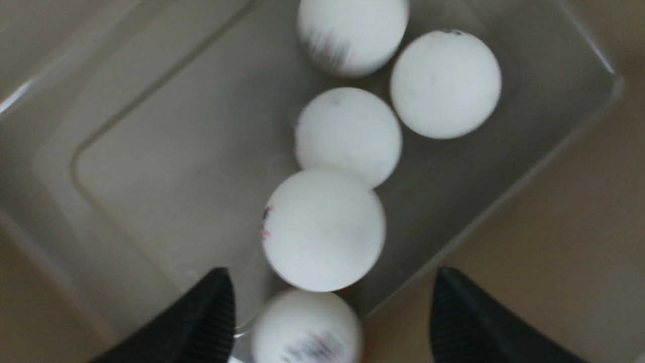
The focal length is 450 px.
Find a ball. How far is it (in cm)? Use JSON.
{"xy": [446, 73], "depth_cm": 16.2}
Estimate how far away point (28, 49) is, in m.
0.182
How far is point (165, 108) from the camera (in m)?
0.191
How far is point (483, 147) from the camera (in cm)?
20.2
